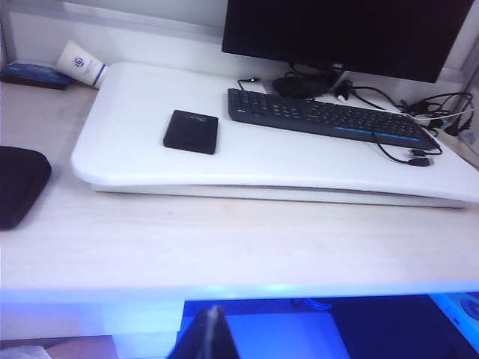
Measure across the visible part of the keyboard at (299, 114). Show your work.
Physical size ≈ 43.4 cm
Edge pixels: (228, 104), (428, 134)
Apparent size = √((428 - 228)² + (134 - 104)²) = 202 px
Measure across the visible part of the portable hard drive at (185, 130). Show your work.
Physical size ≈ 7.9 cm
Edge pixels: (167, 127), (216, 136)
Apparent size = √((216 - 167)² + (136 - 127)²) = 50 px
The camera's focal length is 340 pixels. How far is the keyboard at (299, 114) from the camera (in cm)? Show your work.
Distance = focal length × physical size / apparent size = 340 × 43.4 / 202 = 73.0 cm
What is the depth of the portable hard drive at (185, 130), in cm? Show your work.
Distance = focal length × physical size / apparent size = 340 × 7.9 / 50 = 53.7 cm
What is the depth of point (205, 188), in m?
0.500
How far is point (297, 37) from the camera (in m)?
0.744
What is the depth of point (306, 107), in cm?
71.9
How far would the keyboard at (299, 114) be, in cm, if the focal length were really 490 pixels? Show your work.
Distance = focal length × physical size / apparent size = 490 × 43.4 / 202 = 105.3 cm
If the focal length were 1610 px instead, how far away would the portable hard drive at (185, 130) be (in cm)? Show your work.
Distance = focal length × physical size / apparent size = 1610 × 7.9 / 50 = 254.4 cm
